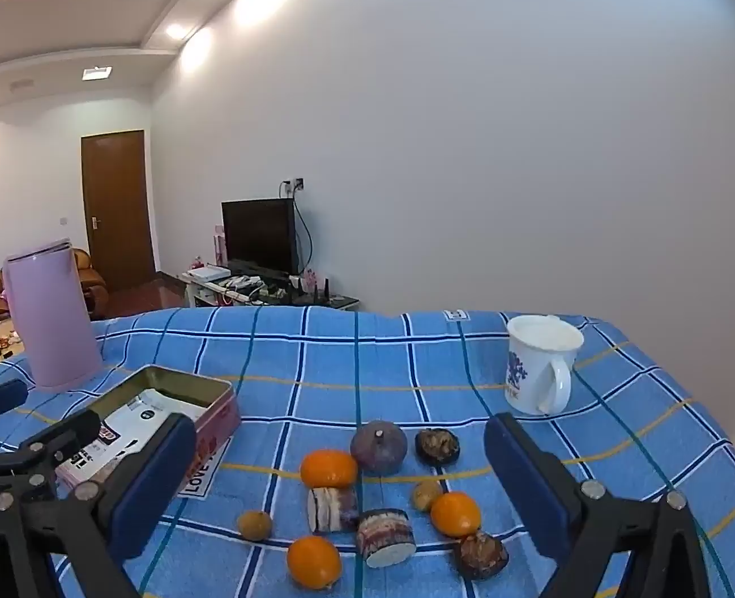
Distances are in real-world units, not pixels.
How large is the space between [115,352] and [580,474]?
2.249ft

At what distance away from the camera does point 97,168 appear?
3.094 m

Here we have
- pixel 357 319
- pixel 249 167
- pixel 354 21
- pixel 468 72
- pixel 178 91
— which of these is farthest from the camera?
pixel 178 91

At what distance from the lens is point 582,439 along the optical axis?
311 millimetres

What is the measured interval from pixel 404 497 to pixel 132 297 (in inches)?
164.54

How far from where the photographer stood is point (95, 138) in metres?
2.959

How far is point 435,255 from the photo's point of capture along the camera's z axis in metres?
1.505

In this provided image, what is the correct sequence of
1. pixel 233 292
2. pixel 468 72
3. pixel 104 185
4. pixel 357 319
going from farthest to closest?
pixel 104 185 > pixel 233 292 > pixel 468 72 > pixel 357 319

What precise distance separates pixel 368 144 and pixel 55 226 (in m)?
3.874

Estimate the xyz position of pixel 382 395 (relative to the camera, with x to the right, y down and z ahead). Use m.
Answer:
(0.019, 0.119, 0.417)

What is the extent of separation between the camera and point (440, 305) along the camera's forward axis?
1.550 metres

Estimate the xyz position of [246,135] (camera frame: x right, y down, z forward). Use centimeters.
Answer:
(-83.5, -117.6, 217.6)

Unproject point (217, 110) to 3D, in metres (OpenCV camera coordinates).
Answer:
(-1.199, -1.577, 2.370)

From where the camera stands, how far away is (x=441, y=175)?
1392 millimetres

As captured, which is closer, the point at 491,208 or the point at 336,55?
the point at 491,208

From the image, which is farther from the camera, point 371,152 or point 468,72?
point 371,152

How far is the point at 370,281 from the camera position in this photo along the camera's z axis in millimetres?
1780

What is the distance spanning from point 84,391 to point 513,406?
23.57 inches

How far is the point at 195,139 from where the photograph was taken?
268.5 centimetres

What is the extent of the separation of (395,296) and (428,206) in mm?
472

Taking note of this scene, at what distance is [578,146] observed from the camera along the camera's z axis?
998 mm

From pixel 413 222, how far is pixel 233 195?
5.217ft

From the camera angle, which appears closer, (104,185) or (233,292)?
(233,292)
